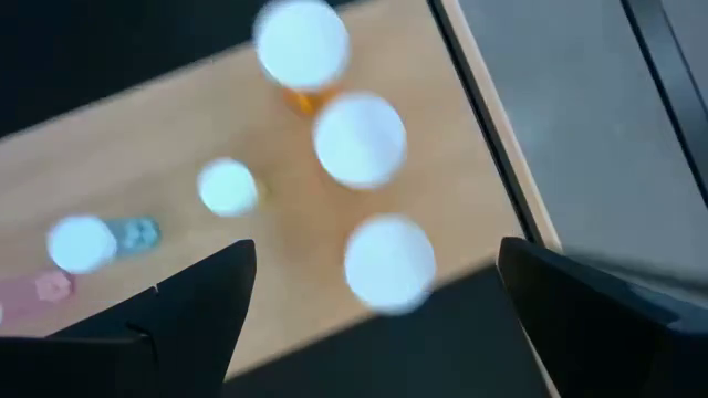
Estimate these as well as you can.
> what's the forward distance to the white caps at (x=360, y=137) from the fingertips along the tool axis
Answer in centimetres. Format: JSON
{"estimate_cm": 8}
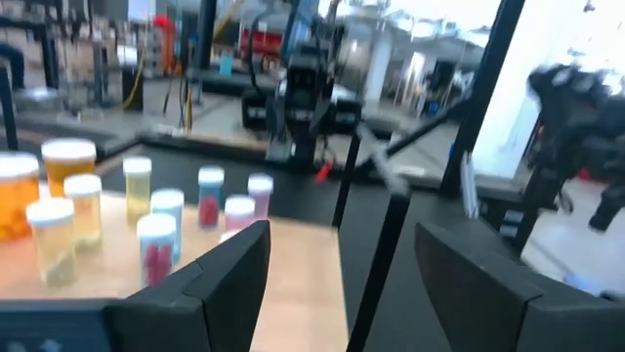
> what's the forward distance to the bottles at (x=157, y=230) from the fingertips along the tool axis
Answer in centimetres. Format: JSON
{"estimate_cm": 11}
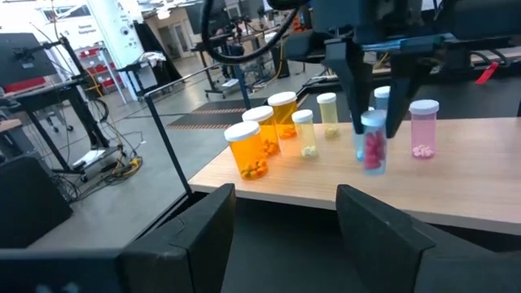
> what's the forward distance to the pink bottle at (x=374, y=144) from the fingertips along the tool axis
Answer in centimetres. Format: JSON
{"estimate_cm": 15}
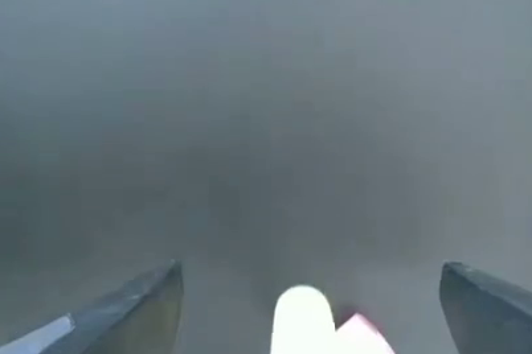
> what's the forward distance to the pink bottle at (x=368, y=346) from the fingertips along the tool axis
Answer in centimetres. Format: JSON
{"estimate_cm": 6}
